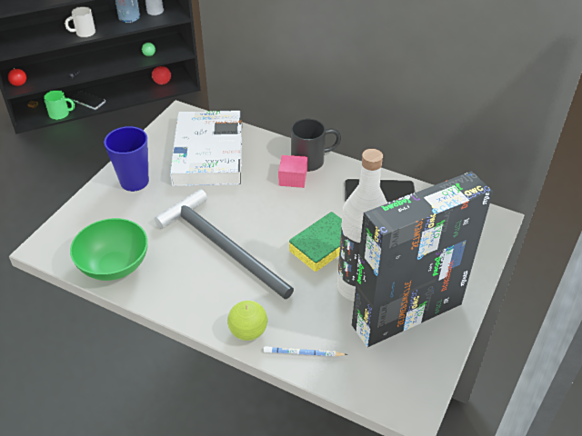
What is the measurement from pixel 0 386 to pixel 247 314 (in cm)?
137.4

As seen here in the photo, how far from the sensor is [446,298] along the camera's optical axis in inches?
46.98

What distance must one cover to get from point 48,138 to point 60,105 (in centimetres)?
15.5

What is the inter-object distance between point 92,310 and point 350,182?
50.75 inches

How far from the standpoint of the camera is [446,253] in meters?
1.097

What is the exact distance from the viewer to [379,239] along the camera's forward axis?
99.4 centimetres

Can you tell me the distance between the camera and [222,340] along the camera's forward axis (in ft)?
3.879

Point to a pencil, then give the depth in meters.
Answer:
(303,351), 1.157 meters

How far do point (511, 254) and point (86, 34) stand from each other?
2018 millimetres

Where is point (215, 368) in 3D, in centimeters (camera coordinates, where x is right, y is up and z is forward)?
(-23.8, -47.2, 223.2)

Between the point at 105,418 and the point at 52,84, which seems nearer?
the point at 105,418

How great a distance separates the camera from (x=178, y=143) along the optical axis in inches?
58.70

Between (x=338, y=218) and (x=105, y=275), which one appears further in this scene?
(x=338, y=218)

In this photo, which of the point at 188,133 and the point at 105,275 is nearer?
the point at 105,275

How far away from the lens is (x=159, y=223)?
4.443 feet

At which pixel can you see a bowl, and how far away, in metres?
[109,249], 1.318 metres

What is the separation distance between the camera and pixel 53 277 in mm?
1283

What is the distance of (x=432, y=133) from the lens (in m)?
1.556

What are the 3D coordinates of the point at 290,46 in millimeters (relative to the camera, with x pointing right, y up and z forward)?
(-1, 382, 1587)
